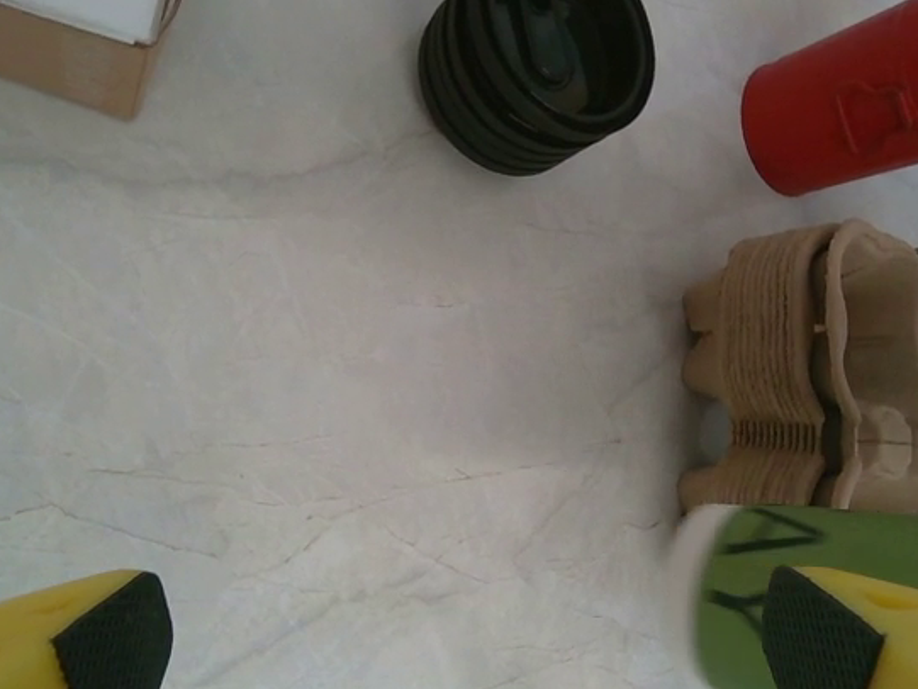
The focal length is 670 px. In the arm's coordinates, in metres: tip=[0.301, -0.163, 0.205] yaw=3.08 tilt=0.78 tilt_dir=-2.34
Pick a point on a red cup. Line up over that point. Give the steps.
Red cup: at (856, 104)
Spot straight below the gripper: (194, 493)
Offset right in the picture ≈ 0.324 m
Offset up in the picture ≈ 0.201 m
Picture right, in the arm's axes = (cos(yaw), sin(yaw)) = (cos(3.08), sin(3.08)) = (-0.998, 0.062)
Picture up, in the arm's axes = (-sin(yaw), cos(yaw)) = (-0.062, -0.998)
Move = offset right × picture right + offset up × picture up = 0.324 × (-0.998, 0.062) + 0.201 × (-0.062, -0.998) = (-0.336, -0.181) m
Goal = tip + move = (0.301, -0.163) + (-0.336, -0.181) = (-0.035, -0.344) m
Distance to move = √((-0.336)² + (-0.181)²) = 0.382 m
Already lined up (within 0.02 m)? 0.382 ≥ 0.02, so no
